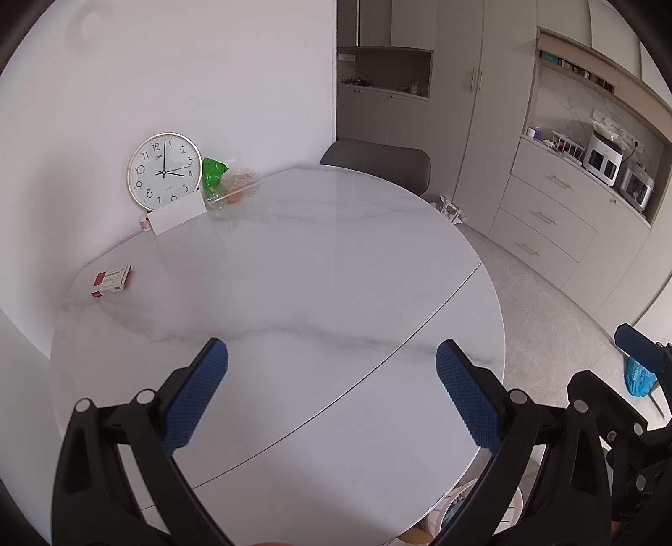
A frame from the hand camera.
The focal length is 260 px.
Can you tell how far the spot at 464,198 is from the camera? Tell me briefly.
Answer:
The range from the camera to the spot at 464,198 is 1.88 metres.
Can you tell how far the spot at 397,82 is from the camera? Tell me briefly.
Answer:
The range from the camera to the spot at 397,82 is 1.93 metres.
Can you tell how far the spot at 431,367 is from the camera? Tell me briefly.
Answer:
The range from the camera to the spot at 431,367 is 0.41 metres.
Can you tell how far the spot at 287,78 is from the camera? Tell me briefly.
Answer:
The range from the camera to the spot at 287,78 is 0.75 metres.
